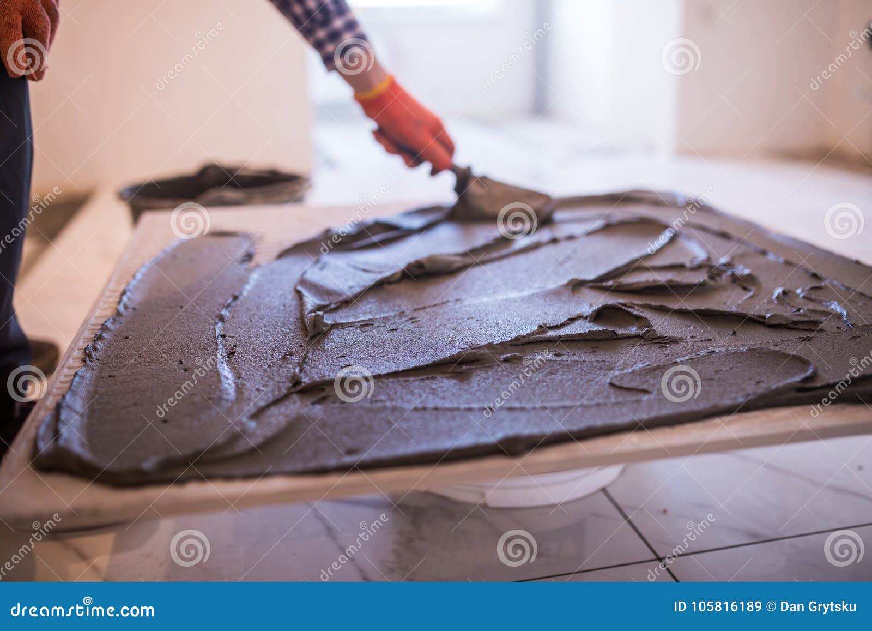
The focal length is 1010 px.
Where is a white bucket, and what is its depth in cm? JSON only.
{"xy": [533, 487], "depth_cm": 138.9}
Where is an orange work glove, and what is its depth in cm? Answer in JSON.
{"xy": [407, 126], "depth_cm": 166.9}
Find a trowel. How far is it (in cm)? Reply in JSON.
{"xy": [495, 198], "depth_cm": 170.3}
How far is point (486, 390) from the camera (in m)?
1.140
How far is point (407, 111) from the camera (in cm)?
165.8
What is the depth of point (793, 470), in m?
1.445
